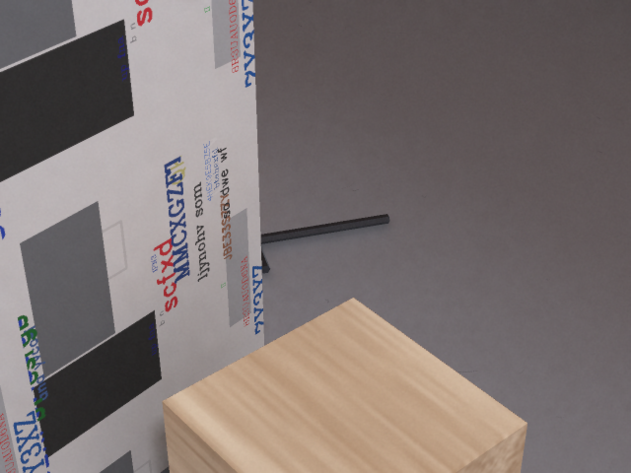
Depth estimate for the hex key near 318,231, please. (Unit: centimetres) Number only.
=> 40.4
For the surface at 429,343 and the surface at 412,376, which is farther from the camera?
=> surface at 429,343
When you look at this photo, can you tell me which of the two, the surface at 21,178 or the surface at 108,341, is positioned farther away from the camera that took it?
=> surface at 108,341
How far into the scene is the surface at 47,467, counting from the camera, in centimetres? Number only.
=> 27.9
